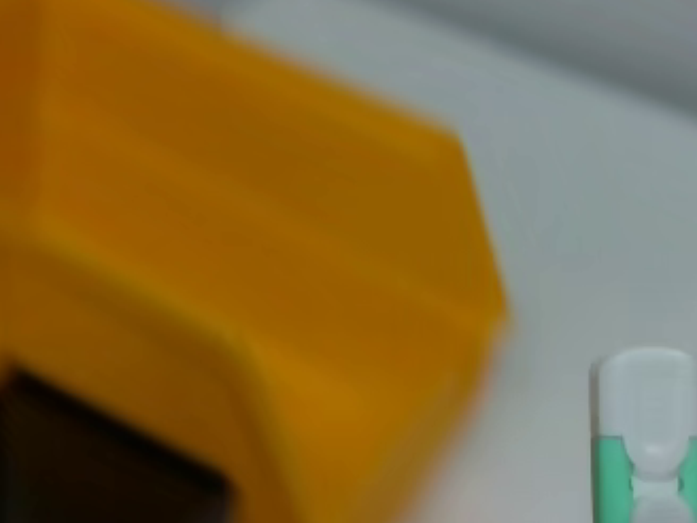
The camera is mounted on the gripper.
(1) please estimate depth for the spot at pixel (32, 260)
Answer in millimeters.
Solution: About 381 millimeters.
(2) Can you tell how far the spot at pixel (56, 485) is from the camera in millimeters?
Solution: About 352 millimeters.
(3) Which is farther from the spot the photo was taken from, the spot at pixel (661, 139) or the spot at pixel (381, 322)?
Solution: The spot at pixel (661, 139).
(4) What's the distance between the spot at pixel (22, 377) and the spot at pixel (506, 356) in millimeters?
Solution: About 254 millimeters.
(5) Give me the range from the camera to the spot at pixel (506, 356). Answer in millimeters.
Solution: About 539 millimeters.
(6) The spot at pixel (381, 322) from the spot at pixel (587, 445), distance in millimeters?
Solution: About 97 millimeters.
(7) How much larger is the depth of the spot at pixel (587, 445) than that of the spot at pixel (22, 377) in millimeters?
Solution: About 172 millimeters.
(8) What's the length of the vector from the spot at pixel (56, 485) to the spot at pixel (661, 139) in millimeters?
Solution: About 439 millimeters.
